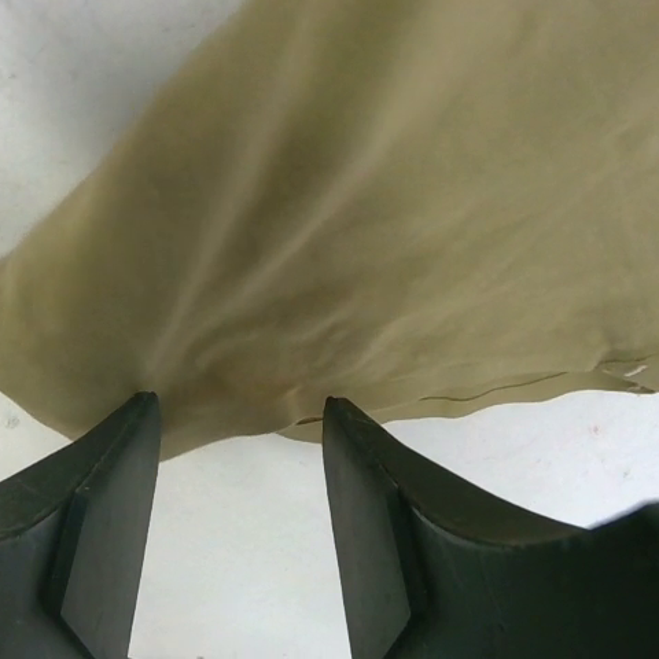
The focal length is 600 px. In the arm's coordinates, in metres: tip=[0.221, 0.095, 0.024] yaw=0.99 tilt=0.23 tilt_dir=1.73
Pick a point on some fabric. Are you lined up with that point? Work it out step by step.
Fabric: pixel (442, 206)
Going straight down, the gripper lands at: (231, 366)
Offset right in the picture ≈ 0.051 m
Offset up in the picture ≈ 0.043 m
Picture right, in the arm's axes = (cos(yaw), sin(yaw)) = (cos(0.99), sin(0.99)) = (0.549, 0.836)
Picture up, in the arm's axes = (-sin(yaw), cos(yaw)) = (-0.836, 0.549)
Move = offset right × picture right + offset up × picture up = 0.051 × (0.549, 0.836) + 0.043 × (-0.836, 0.549) = (-0.008, 0.066) m
New position = tip + move = (0.221, 0.095) + (-0.008, 0.066) = (0.213, 0.161) m
Length of the move = √((-0.008)² + 0.066²) = 0.066 m
Lined up (within 0.02 m)? 0.066 ≥ 0.02, so no
